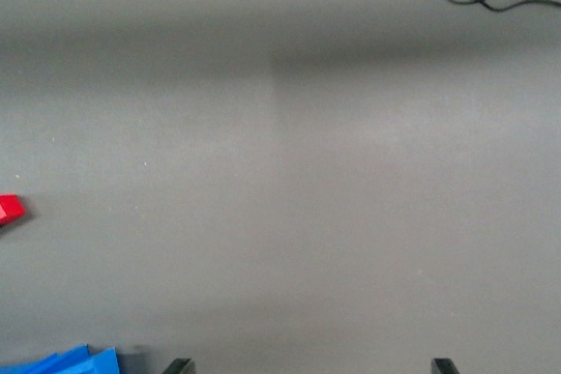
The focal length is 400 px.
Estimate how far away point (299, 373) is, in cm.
65.2
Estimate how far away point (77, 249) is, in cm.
63.9
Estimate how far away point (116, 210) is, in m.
0.627
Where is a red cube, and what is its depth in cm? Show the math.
Position in the image: (7, 208)
Endpoints: (12, 194), (12, 221)
Span in pixels = 221 − 194 = 27 px
True span ≈ 4.3 cm
Distance from the camera = focal length × true span / span in pixels = 400 × 4.3 / 27 = 63.7 cm
